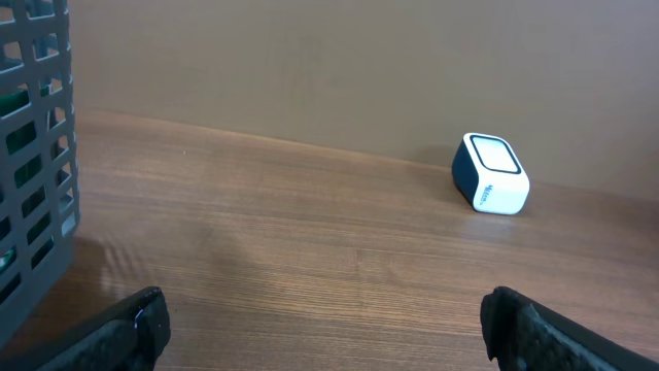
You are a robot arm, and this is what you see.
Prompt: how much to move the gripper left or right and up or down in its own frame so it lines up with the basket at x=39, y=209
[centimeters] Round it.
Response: 20 to the left, then 4 down

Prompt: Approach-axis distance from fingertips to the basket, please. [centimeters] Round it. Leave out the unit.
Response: 12

